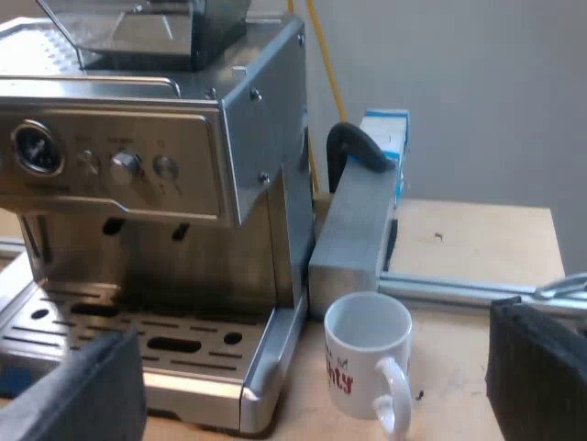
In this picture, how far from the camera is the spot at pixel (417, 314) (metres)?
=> Close to 0.66 m.
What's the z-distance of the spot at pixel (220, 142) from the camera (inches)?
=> 15 in.
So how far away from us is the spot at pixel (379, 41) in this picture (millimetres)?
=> I'd estimate 1219 mm.
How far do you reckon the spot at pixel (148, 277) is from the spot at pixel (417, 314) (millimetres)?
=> It comes to 315 mm.
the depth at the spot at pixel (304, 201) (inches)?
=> 25 in or so.
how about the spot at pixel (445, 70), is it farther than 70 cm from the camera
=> Yes.
